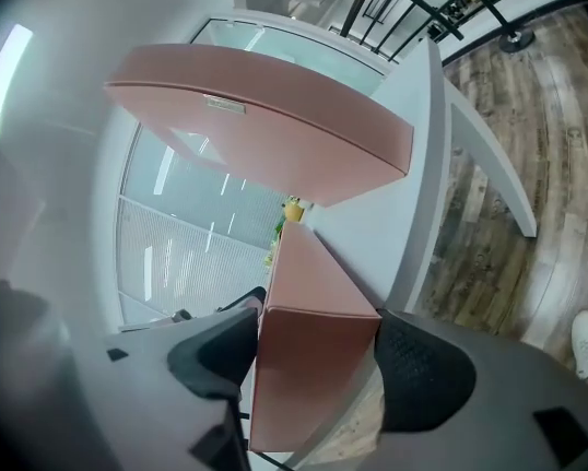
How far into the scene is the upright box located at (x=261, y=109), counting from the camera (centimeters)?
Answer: 10.4 cm
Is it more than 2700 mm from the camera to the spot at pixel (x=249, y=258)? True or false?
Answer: False
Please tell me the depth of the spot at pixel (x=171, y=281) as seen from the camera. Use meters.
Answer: 1.421 m
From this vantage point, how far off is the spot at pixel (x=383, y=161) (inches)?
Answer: 4.6 in
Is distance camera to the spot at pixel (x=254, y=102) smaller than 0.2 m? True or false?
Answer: True
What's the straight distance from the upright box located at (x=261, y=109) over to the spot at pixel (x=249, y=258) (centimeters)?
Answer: 139.3 cm
